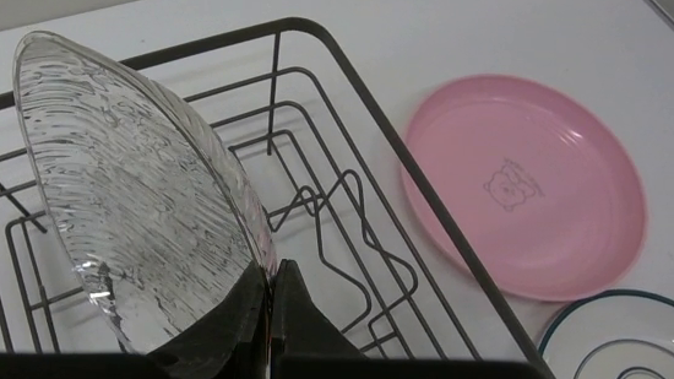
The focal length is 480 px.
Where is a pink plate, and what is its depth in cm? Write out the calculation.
Pixel: (539, 184)
Edges: (469, 77), (606, 287)
Apparent span = sqrt((606 - 469)**2 + (287 - 77)**2) = 251 px
Physical span ~ 19.9 cm
Distance = focal length * physical span / apparent span = 480 * 19.9 / 251 = 38.1 cm
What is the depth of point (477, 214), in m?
0.379
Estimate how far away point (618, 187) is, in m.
0.392
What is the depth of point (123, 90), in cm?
16.9
